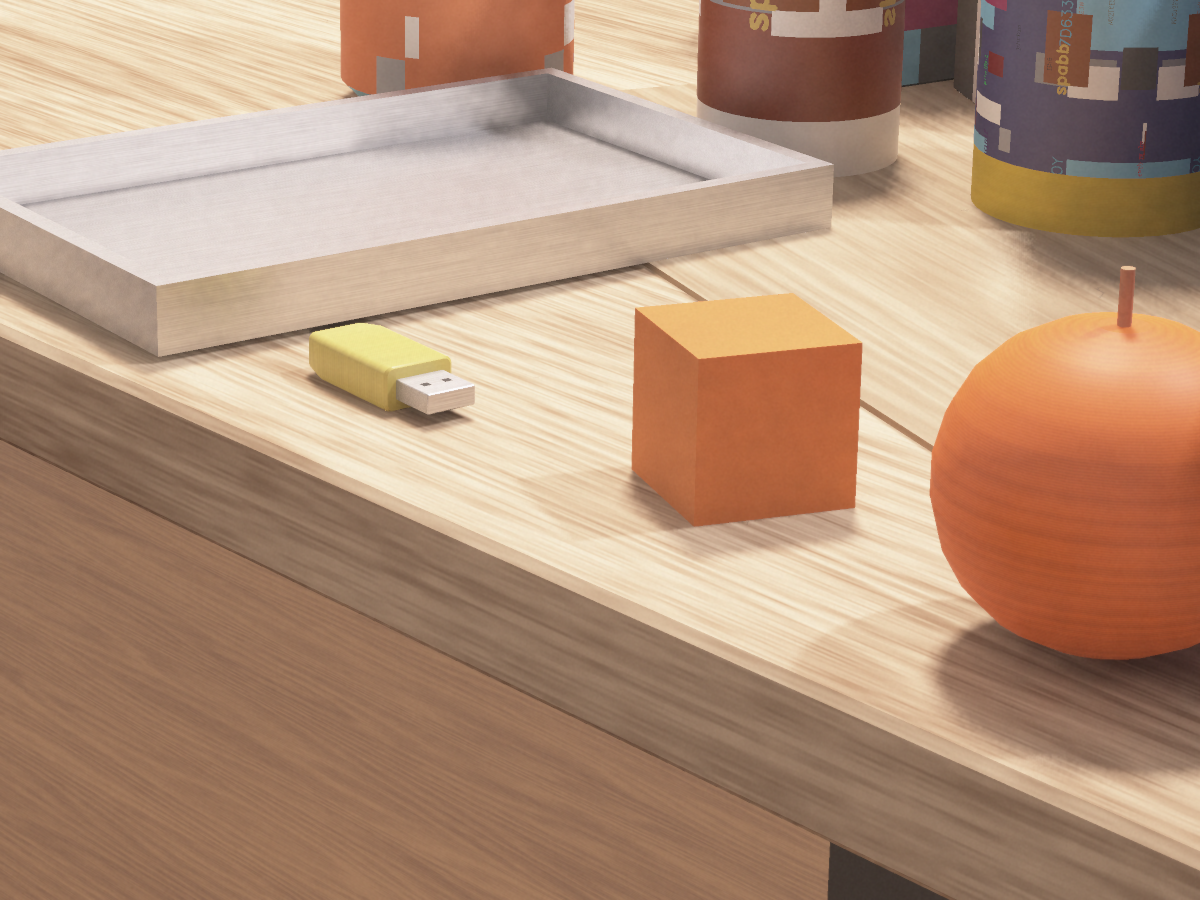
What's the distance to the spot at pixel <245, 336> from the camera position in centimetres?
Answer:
About 75.2 centimeters from the camera.
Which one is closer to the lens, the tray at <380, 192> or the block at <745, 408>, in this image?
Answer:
Should be the block.
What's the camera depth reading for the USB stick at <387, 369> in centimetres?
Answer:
Somewhere near 71.0 centimeters.
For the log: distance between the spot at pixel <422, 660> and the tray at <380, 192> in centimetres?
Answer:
roughly 155.7 centimeters
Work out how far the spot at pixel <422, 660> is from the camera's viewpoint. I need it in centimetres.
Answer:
It's roughly 239.9 centimeters from the lens.
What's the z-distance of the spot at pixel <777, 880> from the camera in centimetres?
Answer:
208.8 centimeters.
